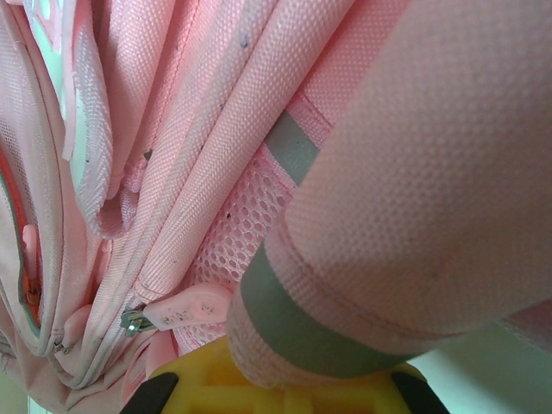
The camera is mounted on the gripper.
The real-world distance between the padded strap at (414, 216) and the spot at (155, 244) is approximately 87 mm.
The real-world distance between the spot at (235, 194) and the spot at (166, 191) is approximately 21 mm.
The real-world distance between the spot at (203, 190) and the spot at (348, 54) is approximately 52 mm.
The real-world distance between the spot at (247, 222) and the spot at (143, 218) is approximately 34 mm.
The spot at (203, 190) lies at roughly 98 mm from the camera.
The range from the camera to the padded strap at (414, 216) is 48 mm.
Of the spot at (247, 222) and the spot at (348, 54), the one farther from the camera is the spot at (247, 222).
